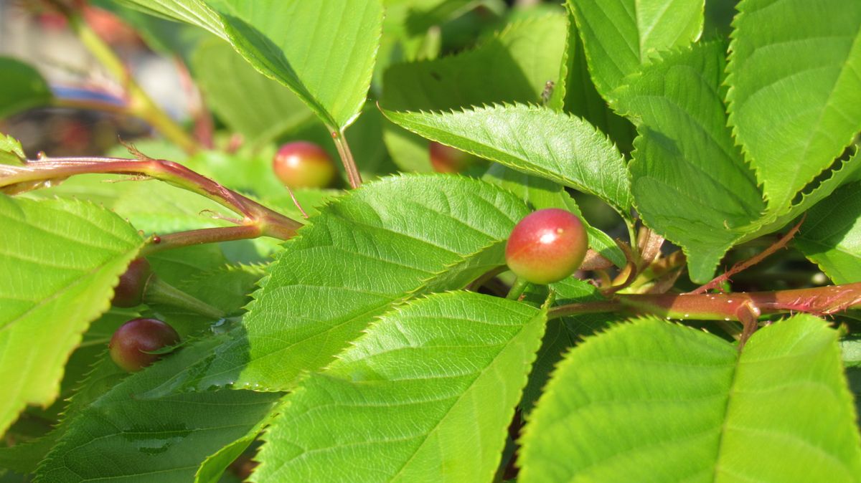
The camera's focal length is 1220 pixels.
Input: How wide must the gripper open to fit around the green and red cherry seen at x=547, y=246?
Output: 10 millimeters or so.
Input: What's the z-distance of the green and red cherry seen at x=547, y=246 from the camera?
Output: Roughly 148 millimeters.
